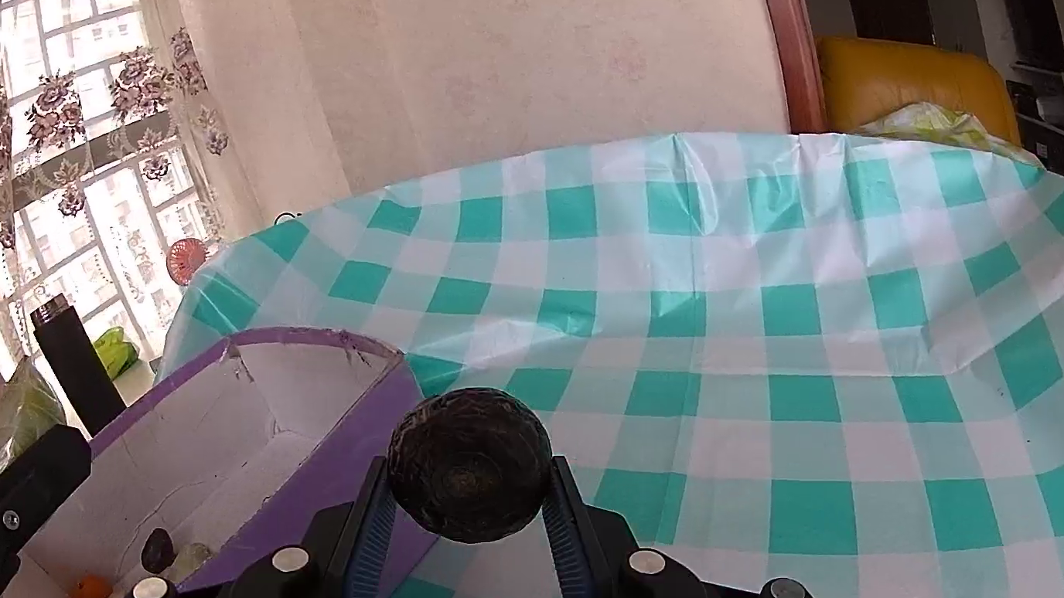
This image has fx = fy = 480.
the dark round fruit at (472, 453) width (real) ... 39 mm
deeper object, the teal-and-white cloth vs the dark round fruit at (472, 453) ... the teal-and-white cloth
